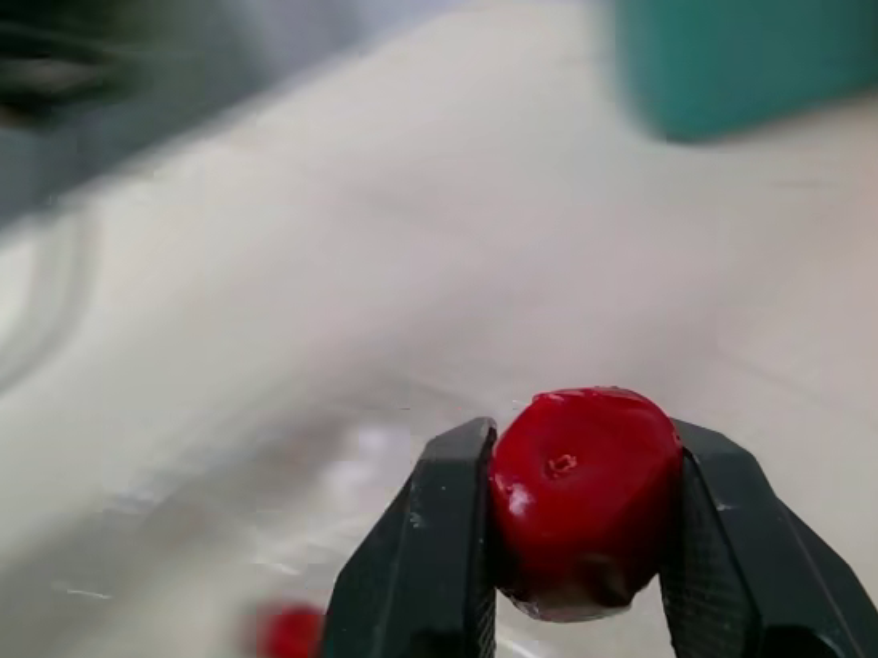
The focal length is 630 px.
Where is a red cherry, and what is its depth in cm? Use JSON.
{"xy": [585, 468], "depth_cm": 7.5}
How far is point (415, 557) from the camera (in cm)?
6.3
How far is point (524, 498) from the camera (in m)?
0.074
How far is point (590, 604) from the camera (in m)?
0.076
